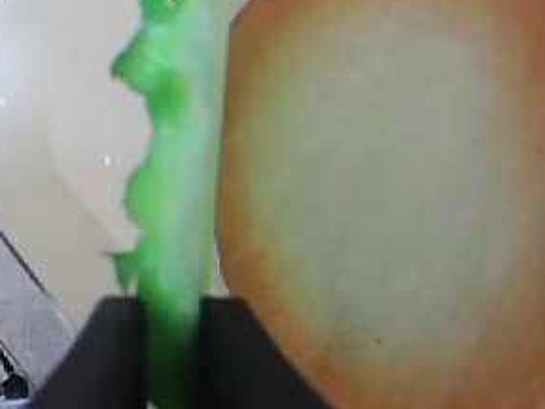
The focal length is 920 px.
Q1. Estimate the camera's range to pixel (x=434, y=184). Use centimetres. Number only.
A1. 15.9

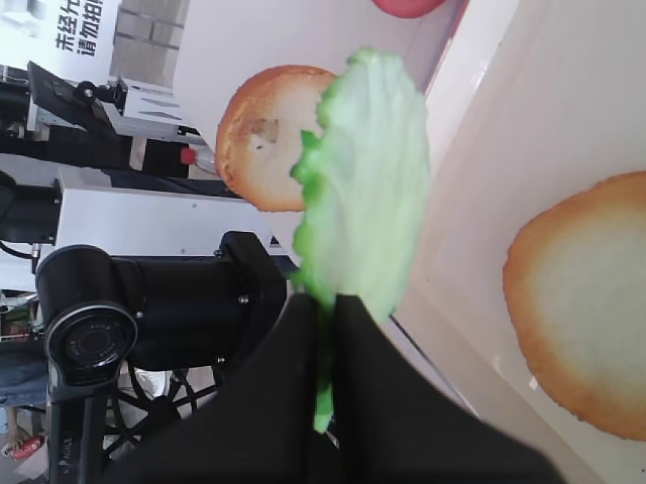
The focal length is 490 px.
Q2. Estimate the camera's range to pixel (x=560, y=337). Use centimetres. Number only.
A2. 20.1

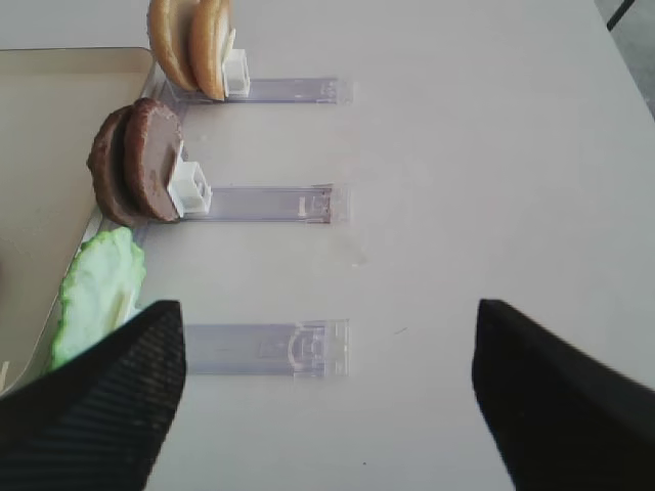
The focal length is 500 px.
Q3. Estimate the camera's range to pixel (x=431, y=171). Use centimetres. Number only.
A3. 43.0

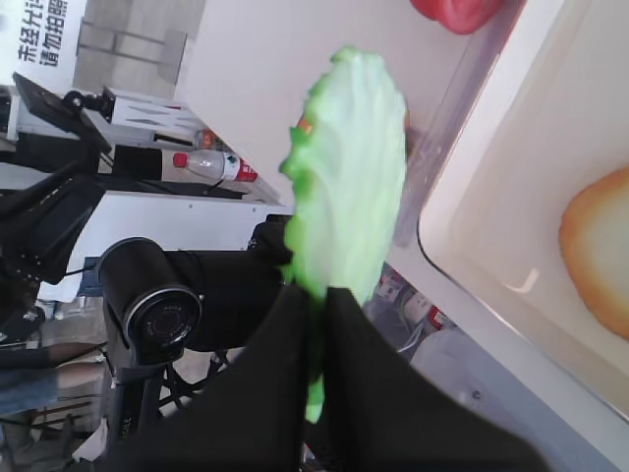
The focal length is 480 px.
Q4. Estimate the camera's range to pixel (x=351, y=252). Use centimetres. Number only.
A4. 13.2

